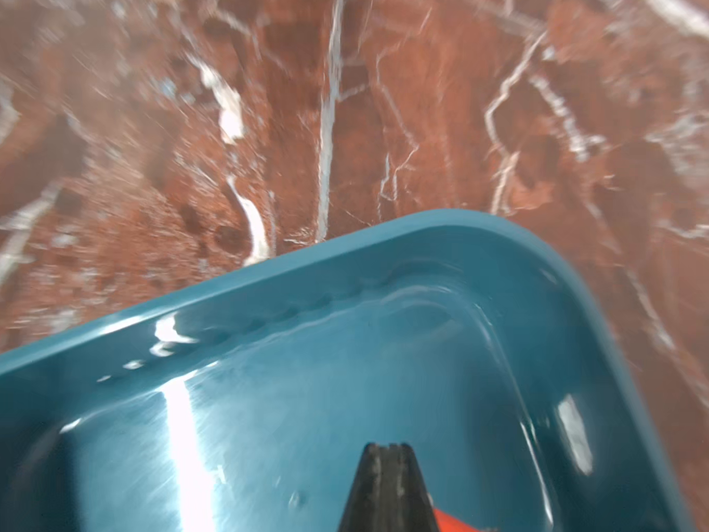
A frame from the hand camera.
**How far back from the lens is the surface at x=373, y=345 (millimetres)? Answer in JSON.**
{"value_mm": 168}

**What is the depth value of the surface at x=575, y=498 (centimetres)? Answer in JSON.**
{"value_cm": 14.4}

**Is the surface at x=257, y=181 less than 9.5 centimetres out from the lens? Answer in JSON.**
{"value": false}

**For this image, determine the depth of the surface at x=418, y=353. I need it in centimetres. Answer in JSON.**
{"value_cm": 16.6}

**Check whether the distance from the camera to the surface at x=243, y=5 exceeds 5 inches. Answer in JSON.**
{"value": true}

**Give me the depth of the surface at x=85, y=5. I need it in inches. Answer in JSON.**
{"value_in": 8.3}

